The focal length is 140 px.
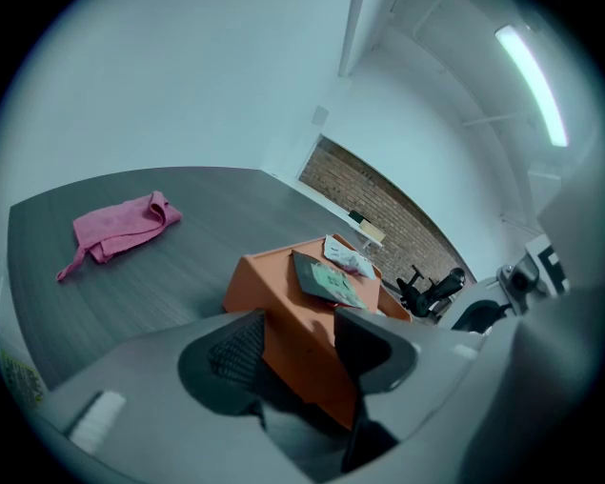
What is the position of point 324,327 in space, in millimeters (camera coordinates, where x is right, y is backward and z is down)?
(18, -107, 69)

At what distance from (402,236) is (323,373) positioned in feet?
7.74

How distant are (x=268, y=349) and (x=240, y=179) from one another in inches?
23.52

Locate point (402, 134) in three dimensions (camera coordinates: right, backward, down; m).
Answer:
(1.185, -1.273, -1.252)

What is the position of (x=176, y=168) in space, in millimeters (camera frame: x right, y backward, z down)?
(-382, -325, -225)

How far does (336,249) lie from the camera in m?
0.24

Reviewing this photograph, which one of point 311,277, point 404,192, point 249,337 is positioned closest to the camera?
point 249,337

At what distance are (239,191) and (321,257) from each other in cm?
37.9

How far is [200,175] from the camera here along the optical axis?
1.226 ft

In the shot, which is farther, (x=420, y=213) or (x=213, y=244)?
(x=420, y=213)

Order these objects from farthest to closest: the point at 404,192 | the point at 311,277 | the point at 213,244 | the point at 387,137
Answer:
the point at 404,192 → the point at 387,137 → the point at 213,244 → the point at 311,277

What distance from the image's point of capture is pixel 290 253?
166 mm

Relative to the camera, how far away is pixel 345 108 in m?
1.24

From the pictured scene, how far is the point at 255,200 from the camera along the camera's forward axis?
17.42 inches

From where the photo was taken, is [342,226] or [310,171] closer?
[342,226]

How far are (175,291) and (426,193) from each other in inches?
92.60

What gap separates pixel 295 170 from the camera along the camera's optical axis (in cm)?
158.5

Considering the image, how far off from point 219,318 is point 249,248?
0.19 meters

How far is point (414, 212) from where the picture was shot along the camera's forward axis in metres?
1.75

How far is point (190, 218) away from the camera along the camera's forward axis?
0.21 m

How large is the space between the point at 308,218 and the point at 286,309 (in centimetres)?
50.7

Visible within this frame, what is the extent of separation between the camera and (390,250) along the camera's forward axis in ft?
6.65

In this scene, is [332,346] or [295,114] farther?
[295,114]
